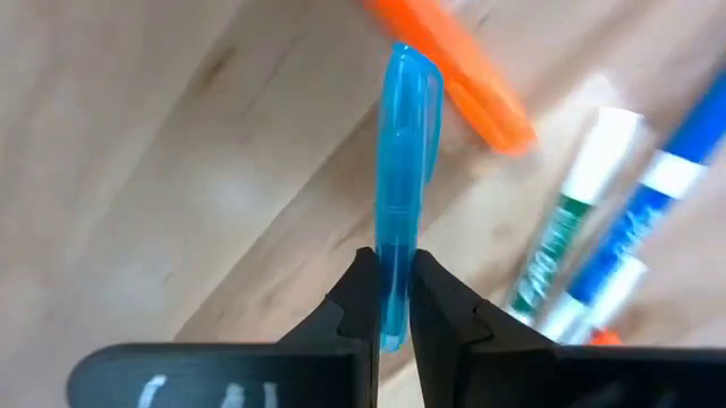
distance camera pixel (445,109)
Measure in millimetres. 108
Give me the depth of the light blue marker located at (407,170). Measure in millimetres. 89
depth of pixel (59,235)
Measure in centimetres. 11.5
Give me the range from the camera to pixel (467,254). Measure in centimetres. 13.4
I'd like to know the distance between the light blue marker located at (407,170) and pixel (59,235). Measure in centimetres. 11.1
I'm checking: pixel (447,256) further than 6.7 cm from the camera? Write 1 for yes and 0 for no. 1
